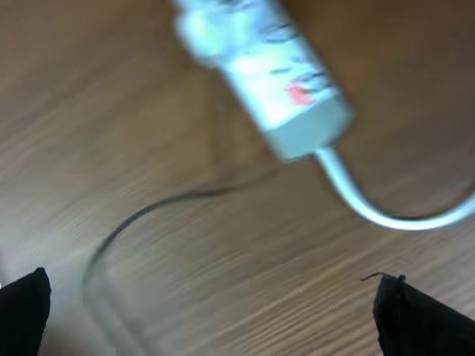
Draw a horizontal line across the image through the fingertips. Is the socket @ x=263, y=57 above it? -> yes
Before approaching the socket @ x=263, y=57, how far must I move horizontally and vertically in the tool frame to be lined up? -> right by 1.7 in, then up by 1.4 in
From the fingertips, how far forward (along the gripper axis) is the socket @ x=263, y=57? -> 9.2 in
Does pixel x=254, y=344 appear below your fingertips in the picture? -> yes
